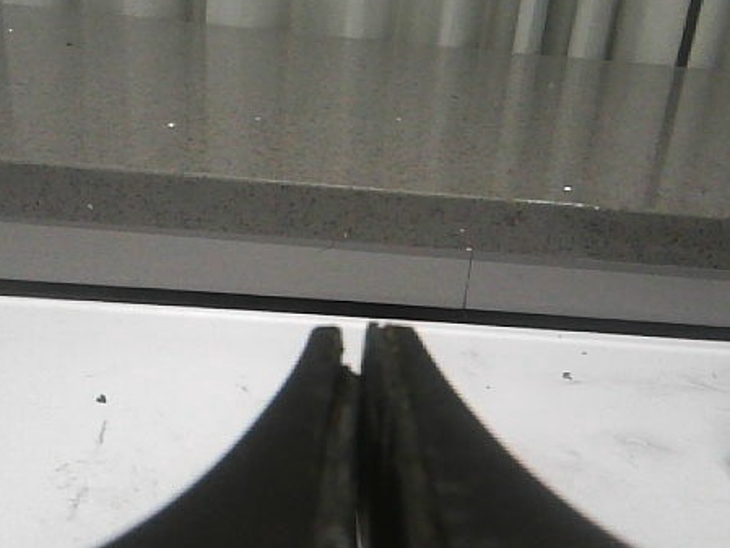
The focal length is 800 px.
In this image, the depth of the spot at pixel (345, 204) is roughly 522 mm.
The picture puts the spot at pixel (20, 246) at a depth of 538 mm.
In camera coordinates, the spot at pixel (148, 189) has a depth of 515 mm.
